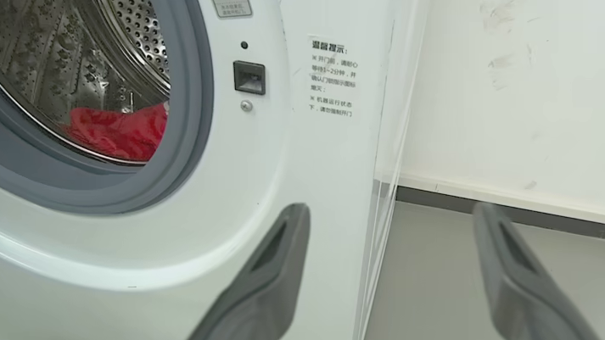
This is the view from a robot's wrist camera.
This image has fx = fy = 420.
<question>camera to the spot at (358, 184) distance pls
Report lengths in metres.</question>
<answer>Maybe 0.307 m.</answer>
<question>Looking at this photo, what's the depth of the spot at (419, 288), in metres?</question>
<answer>0.765 m from the camera.</answer>
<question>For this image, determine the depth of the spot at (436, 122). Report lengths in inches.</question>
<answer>I'd estimate 34.4 in.</answer>
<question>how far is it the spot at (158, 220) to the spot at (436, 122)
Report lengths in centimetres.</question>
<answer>About 63.5 cm, straight-line.</answer>
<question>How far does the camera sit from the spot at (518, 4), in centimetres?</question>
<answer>I'd estimate 70.7 cm.</answer>
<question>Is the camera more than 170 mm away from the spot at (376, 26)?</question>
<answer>yes</answer>
